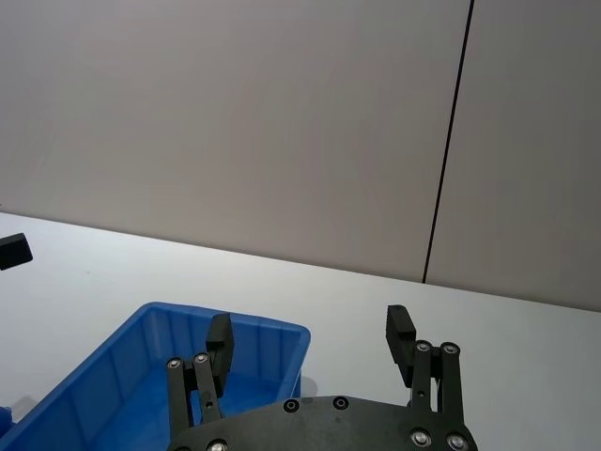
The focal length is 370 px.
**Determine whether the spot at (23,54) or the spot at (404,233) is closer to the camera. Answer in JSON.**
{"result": "spot at (404,233)"}

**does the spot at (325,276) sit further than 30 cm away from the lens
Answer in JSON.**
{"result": true}

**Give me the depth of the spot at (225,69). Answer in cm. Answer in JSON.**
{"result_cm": 54.3}

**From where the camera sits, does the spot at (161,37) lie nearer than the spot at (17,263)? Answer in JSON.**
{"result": false}

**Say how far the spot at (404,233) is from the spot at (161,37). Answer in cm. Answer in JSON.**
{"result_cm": 46.9}

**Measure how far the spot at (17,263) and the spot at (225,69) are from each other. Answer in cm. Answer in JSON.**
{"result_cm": 40.7}

